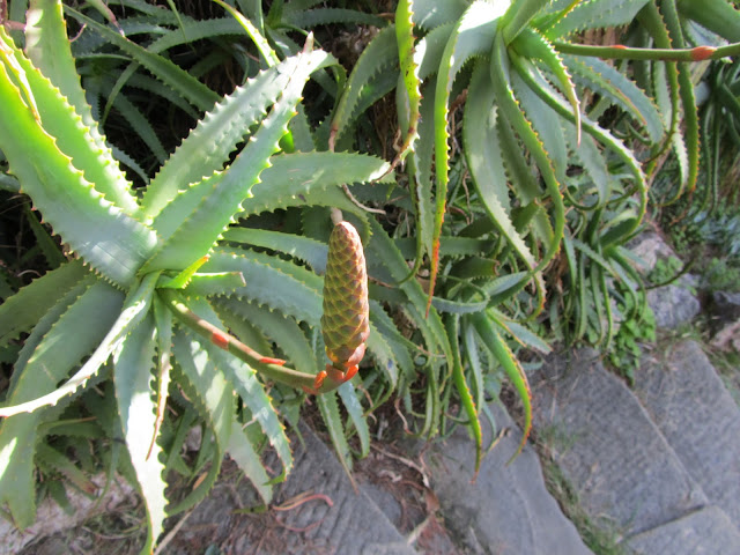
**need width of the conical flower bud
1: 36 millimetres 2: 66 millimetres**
1

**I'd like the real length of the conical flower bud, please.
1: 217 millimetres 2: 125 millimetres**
2

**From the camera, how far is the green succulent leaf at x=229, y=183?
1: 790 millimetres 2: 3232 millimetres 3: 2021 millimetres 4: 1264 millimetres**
1

